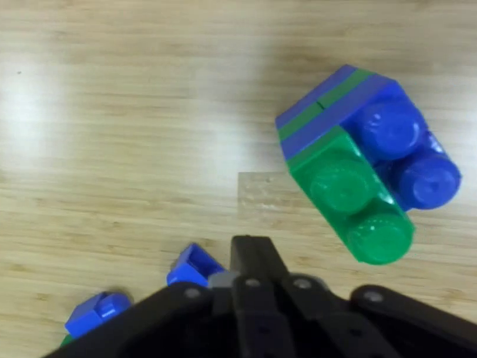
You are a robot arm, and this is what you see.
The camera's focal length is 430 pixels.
Which way across the photo must the large blue block at [340, 75] be dragged so that it reaches the blue studded plastic brick at [105, 304]? Answer right or left.
Left.
Is the 2.5 in opening of the gripper wide enough for the green block at [332, 172]? Reply YES or NO.
YES.
Can you tell me if the green block at [332, 172] is right or left of the blue studded plastic brick at [105, 304] in this shot?
Right.
The blue studded plastic brick at [105, 304] is the goal: which vertical direction on screen gets the large blue block at [340, 75] there?
Down.
If someone slid the green block at [332, 172] over to the blue studded plastic brick at [105, 304], would it travel up or down in the frame?
Down.
i need to know: does the green block at [332, 172] go farther from the camera or closer to the camera when it's moved to the large blue block at [340, 75]?
Farther.
Answer farther or closer: relative to the camera, which way must the blue studded plastic brick at [105, 304] move to reach the green block at [332, 172]?
Closer.
